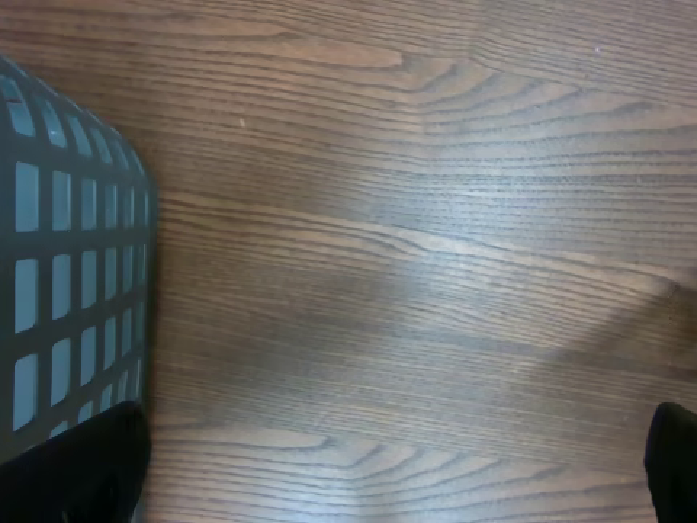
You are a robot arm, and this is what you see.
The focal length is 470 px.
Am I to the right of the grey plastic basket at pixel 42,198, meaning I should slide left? Yes.
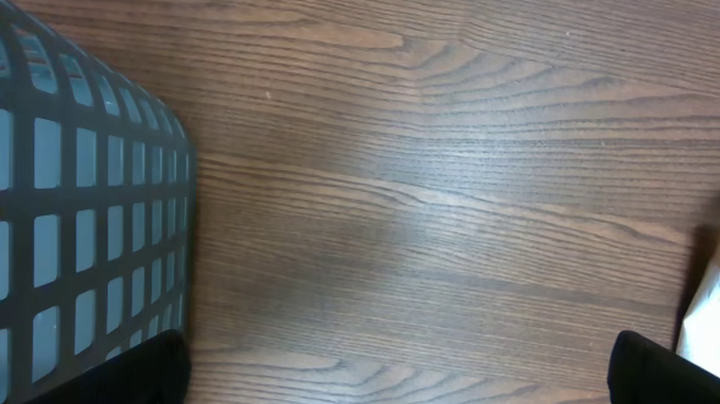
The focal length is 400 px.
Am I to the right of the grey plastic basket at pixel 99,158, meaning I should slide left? Yes.
